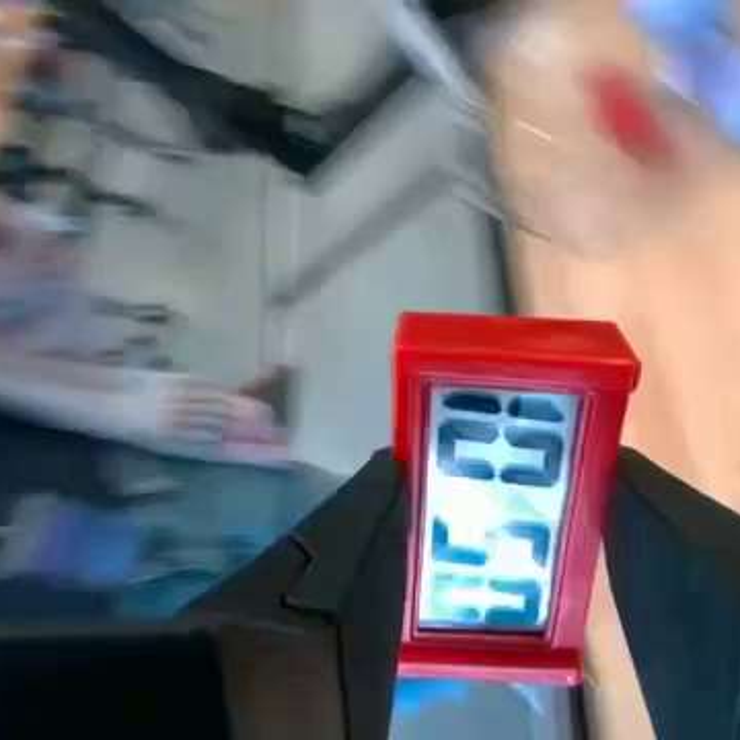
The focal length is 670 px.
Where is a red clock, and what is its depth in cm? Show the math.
Location: (512, 494)
Endpoints: (499, 681), (518, 316)
Span in the image = √((518 − 499)² + (681 − 316)²) = 365 px
Real span ≈ 6.1 cm
Depth = focal length × real span / span in the image = 670 × 6.1 / 365 = 11.2 cm
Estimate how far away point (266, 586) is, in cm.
6.3
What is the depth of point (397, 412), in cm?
9.7
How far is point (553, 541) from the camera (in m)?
0.105
